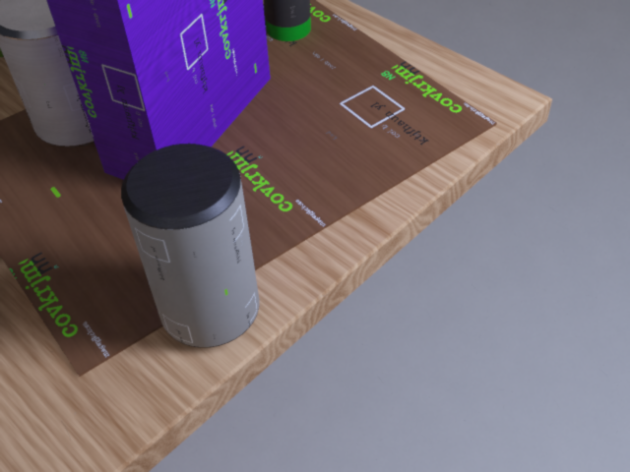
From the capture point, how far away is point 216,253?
42.1cm

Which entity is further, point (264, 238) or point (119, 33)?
point (264, 238)

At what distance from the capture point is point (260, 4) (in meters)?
0.611

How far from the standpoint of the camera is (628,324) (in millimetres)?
1274

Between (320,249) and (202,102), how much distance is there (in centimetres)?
14.7

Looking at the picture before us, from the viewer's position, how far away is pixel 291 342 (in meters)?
0.518

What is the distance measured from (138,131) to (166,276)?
0.149m

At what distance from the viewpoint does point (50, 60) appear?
0.554 m

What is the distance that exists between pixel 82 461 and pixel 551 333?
980mm

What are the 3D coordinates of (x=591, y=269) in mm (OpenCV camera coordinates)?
(490, 60, 1352)

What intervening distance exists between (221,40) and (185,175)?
195mm

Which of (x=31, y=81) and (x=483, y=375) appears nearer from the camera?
(x=31, y=81)

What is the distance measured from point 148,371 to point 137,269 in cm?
8.3

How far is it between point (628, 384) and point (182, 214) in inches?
39.72

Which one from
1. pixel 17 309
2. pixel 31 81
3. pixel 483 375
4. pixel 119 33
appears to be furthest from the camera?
pixel 483 375

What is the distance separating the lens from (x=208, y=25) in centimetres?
55.1

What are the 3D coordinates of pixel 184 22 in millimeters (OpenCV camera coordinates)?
(-90, -147, 523)

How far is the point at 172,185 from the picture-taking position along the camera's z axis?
0.413 metres

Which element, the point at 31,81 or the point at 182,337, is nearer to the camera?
the point at 182,337

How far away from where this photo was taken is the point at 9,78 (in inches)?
27.14

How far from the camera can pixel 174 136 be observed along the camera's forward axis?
0.559 m

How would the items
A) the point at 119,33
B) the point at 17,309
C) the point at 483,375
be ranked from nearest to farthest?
the point at 119,33 < the point at 17,309 < the point at 483,375

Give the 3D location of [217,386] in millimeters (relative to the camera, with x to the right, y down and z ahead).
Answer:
(-61, 94, 473)
